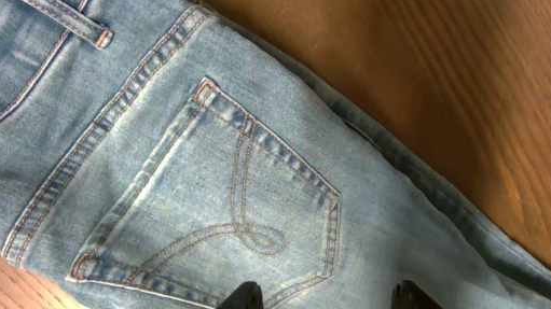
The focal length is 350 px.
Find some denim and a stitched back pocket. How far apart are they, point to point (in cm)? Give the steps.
Denim: at (190, 174), depth ≈ 21.4 cm
Stitched back pocket: at (221, 220), depth ≈ 22.9 cm
Offset across the image ≈ 3.3 cm
Depth offset = 22.9 - 21.4 = 1.5 cm
Distance = √(offset across the image² + depth offset²) = √(3.3² + 1.5²) = 3.6 cm
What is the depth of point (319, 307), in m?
0.261
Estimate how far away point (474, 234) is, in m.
0.294
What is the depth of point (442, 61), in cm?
27.5
